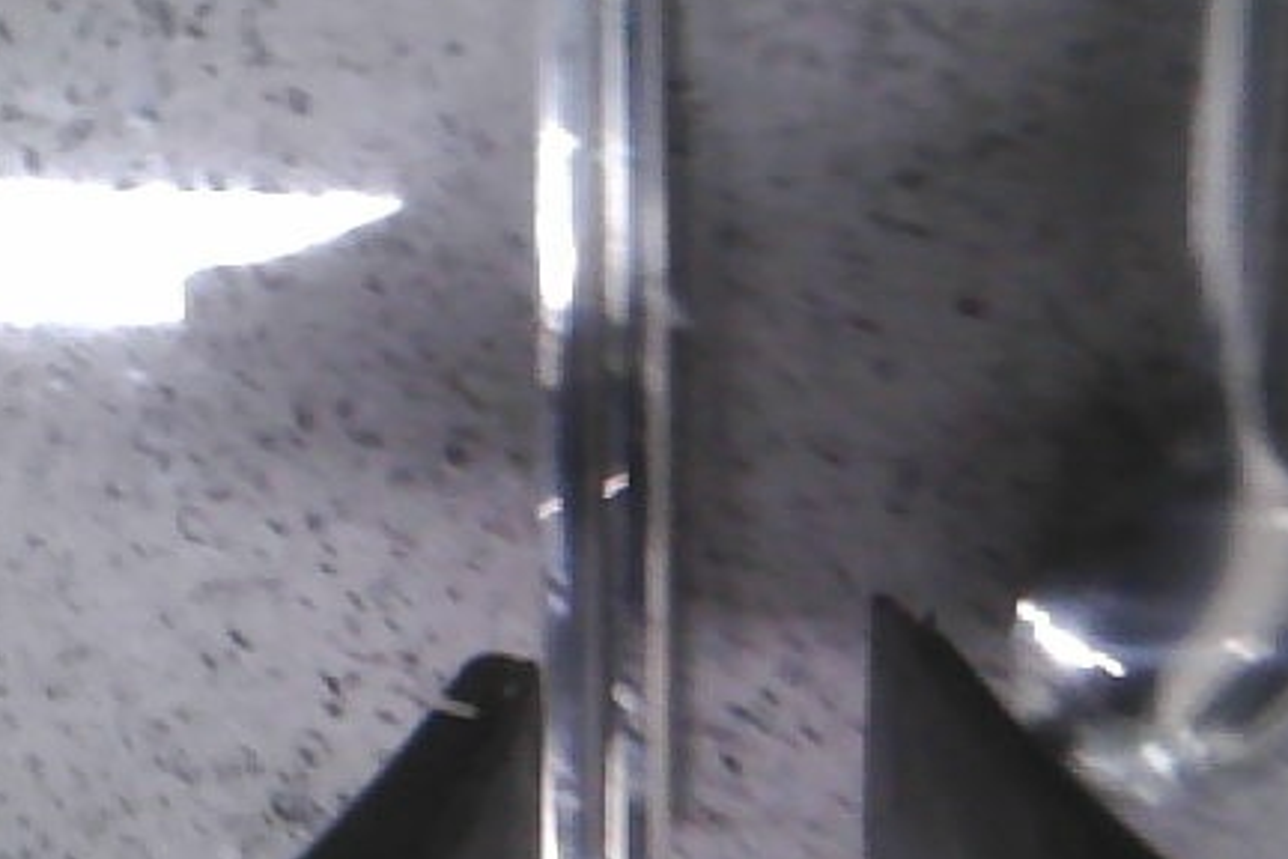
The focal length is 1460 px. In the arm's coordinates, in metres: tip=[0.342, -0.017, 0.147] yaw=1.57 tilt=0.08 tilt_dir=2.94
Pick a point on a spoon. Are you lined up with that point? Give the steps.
Spoon: at (1167, 657)
Going straight down, the gripper lands at: (710, 549)
Error right in the image ≈ 0.049 m
Error up in the image ≈ -0.015 m
Image right, in the arm's axes = (cos(yaw), sin(yaw)) = (cos(1.57), sin(1.57)) = (0.001, 1.000)
Image up, in the arm's axes = (-sin(yaw), cos(yaw)) = (-1.000, 0.001)
Move = error right × image right + error up × image up = 0.049 × (0.001, 1.000) + (-0.015) × (-1.000, 0.001) = (0.015, 0.049) m
Goal = tip + move = (0.342, -0.017) + (0.015, 0.049) = (0.357, 0.032) m
Length of the move = √(0.015² + 0.049²) = 0.051 m
Lined up (within 0.02 m)? 0.051 ≥ 0.02, so no
